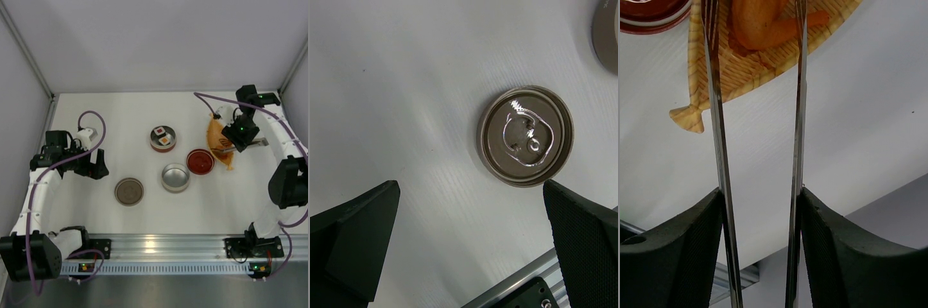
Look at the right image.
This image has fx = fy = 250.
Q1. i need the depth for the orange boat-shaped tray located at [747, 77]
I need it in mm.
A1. 213 millimetres.

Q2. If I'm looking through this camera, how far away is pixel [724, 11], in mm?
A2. 192 millimetres.

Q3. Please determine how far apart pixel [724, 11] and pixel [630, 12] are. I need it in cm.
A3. 7.4 centimetres.

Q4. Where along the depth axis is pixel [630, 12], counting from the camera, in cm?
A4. 19.3 centimetres.

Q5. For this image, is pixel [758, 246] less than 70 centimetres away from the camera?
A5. Yes.

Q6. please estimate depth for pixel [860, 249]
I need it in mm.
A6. 64 millimetres.

